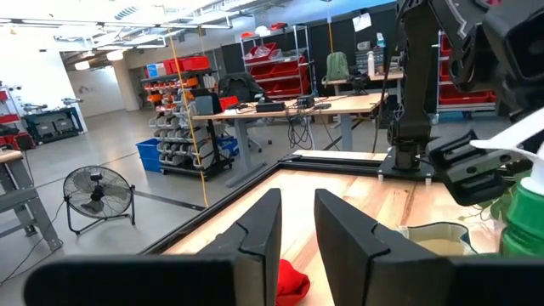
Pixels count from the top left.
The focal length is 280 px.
Query: Robot, how far forward along the tool axis is the red glove from your fingertips? Give it in mm. Digits only.
Result: 194
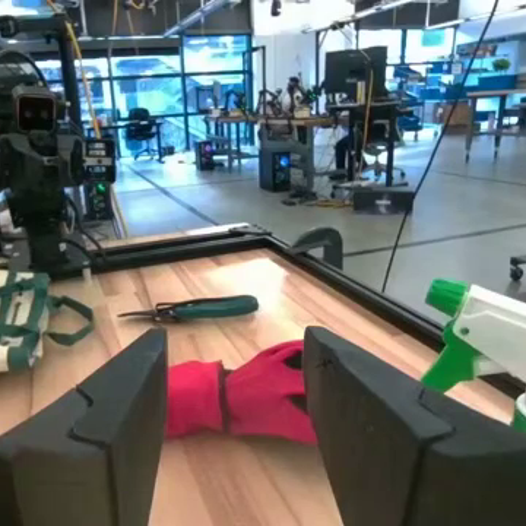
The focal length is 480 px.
Query: Robot, how far forward along the tool axis is the handle at (216, 307) from your fingertips? Give it in mm. Digits only.
Result: 409
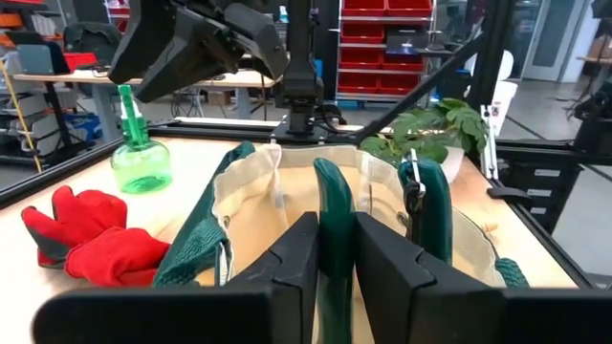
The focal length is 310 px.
Query: Robot, how far forward along the tool axis is the glove at (90, 211) from your fingertips? Give it in mm. Digits only.
Result: 201
